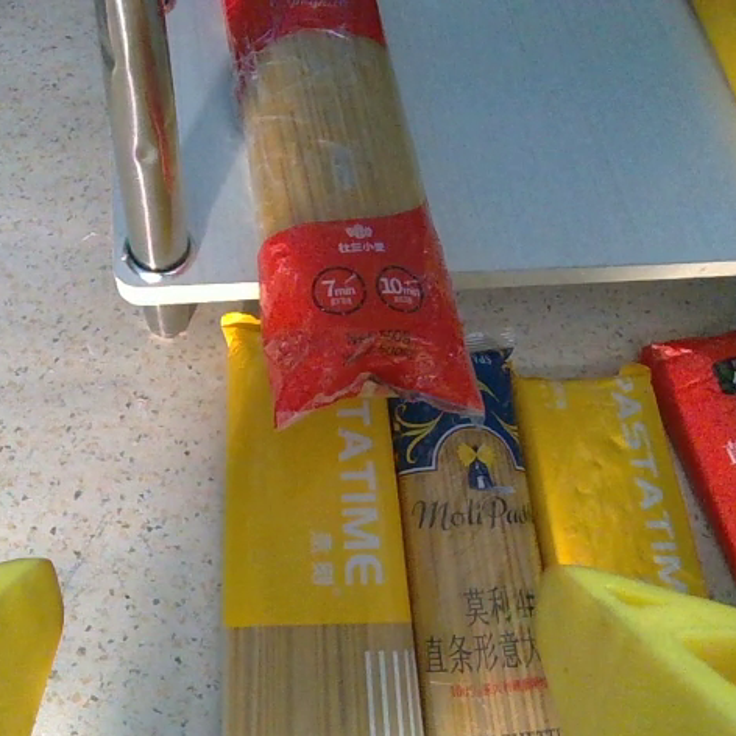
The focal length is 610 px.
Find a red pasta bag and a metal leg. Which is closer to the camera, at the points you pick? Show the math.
Red pasta bag: pixel (359, 315), depth ≈ 22.8 cm
Metal leg: pixel (169, 320), depth ≈ 30.6 cm
Comparison: 22.8 < 30.6
Closer: red pasta bag
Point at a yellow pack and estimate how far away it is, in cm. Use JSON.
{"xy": [602, 479], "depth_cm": 29.0}
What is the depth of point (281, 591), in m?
0.255
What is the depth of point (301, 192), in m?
0.252
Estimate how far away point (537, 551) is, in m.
0.276
